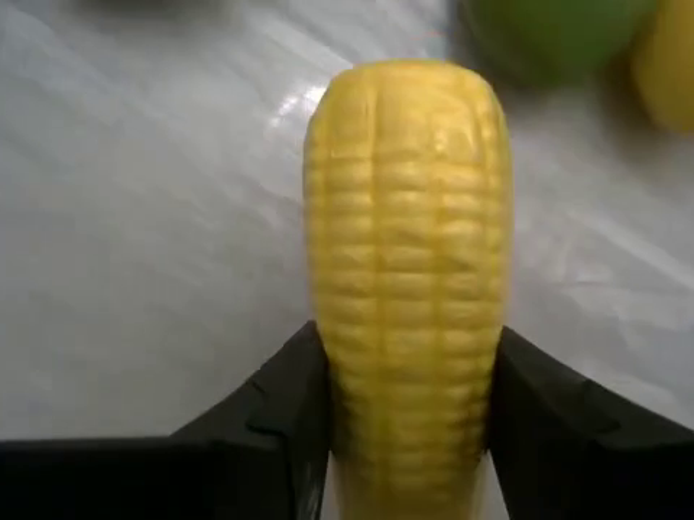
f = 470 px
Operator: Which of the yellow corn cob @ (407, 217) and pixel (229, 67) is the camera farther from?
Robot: Pixel (229, 67).
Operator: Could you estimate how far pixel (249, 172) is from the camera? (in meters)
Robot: Roughly 0.149 m.
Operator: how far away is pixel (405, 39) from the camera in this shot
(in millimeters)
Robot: Roughly 151 mm.
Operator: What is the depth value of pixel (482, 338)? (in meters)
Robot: Roughly 0.082 m.
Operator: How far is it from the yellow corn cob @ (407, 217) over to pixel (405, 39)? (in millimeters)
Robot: Roughly 99 mm.
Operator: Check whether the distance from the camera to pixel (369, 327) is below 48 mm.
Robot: No.
